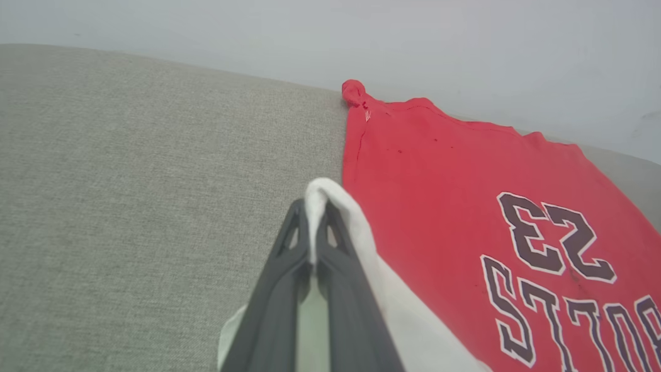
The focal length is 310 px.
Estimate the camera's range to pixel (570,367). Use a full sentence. Measured from the camera, pixel (570,367) is 18.2 cm away.
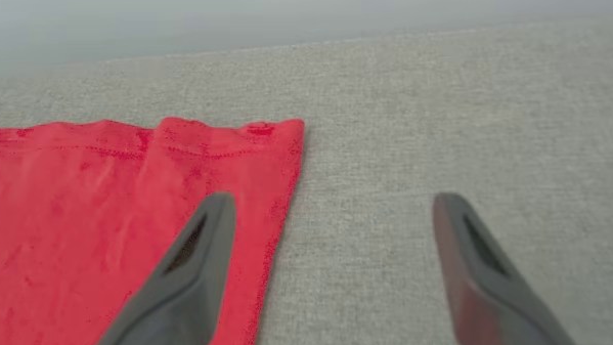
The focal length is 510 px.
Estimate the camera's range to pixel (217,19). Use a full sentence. Measured from the camera, pixel (217,19) is 47.2 cm away.
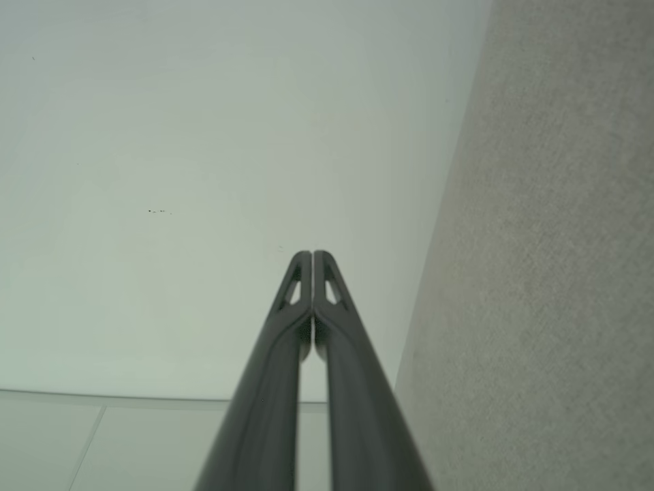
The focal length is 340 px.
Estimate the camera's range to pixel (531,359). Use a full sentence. Measured from the camera, pixel (531,359) is 22.1 cm away.
